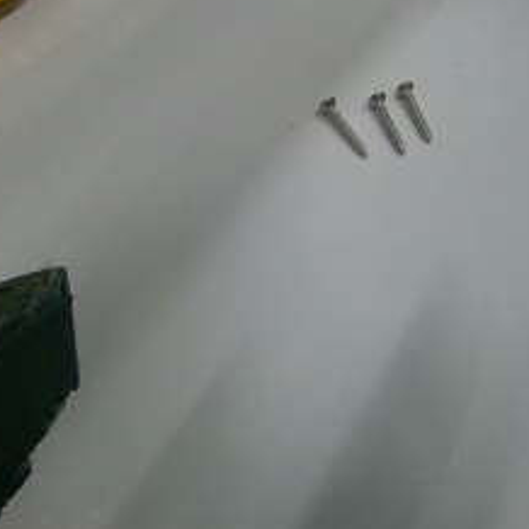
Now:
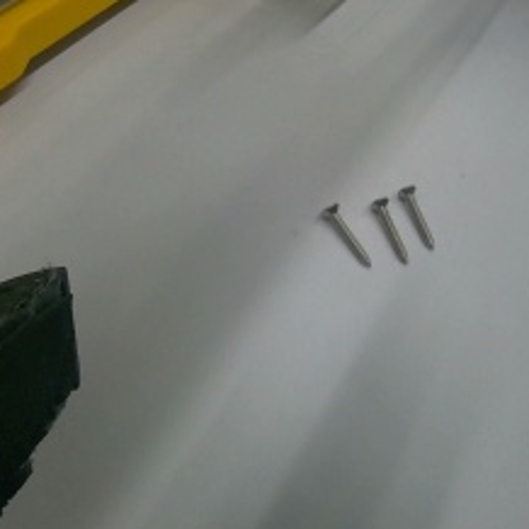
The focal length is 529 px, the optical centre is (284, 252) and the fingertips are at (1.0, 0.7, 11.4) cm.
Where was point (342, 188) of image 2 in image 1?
[339, 86]
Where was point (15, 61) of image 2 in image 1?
out of view
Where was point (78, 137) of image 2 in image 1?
[83, 41]
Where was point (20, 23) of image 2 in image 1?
out of view
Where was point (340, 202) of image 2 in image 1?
[338, 96]
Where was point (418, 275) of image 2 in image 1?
[415, 167]
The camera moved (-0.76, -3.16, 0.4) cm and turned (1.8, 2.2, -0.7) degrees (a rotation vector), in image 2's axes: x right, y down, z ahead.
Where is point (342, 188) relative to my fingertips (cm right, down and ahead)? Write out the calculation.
Same point in image 1: (339, 86)
Lens distortion: small
With the camera's turn undone = (339, 86) rotated by (-1.8, -2.2, 0.7) degrees = (320, 105)
Shift in y = 105 − 188 = -83 px
Pixels from centre = 105 − 252 = -147 px
Depth = (focal length × move down − pixels from centre × move ahead) ÷ shift = (529 × (-3.16) − (-147) × 0.4) ÷ (-83) = (-1671.64 − (-58.8)) ÷ (-83) = -1612.84 ÷ (-83) = 19.4 cm
Right of the camera = (x − centre x) × depth ÷ focal length = (342 − 284) × 19.4 ÷ 529 = 2.1 cm
Down from the camera = (y − centre y) × depth ÷ focal length = (188 − 252) × 19.4 ÷ 529 = -2.3 cm
From the fingertips = (right, down, depth) − fingertips = (2.1, -2.3, 19.4) − (1.0, 0.7, 11.4) = (1.1, -3.0, 8.0) cm
Between the fingers? no
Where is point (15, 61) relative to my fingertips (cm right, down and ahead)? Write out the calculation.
Same point in image 1: out of view, so can't triangulate
Depth by eye ≈ 18.9 cm
Right of the camera = (x − centre x) × depth ÷ focal length = (15 − 284) × 18.9 ÷ 529 = -9.6 cm
Down from the camera = (y − centre y) × depth ÷ focal length = (61 − 252) × 18.9 ÷ 529 = -6.8 cm
From the fingertips = (right, down, depth) − fingertips = (-9.6, -6.8, 18.9) − (1.0, 0.7, 11.4) = (-10.6, -7.5, 7.5) cm
Between the fingers? no
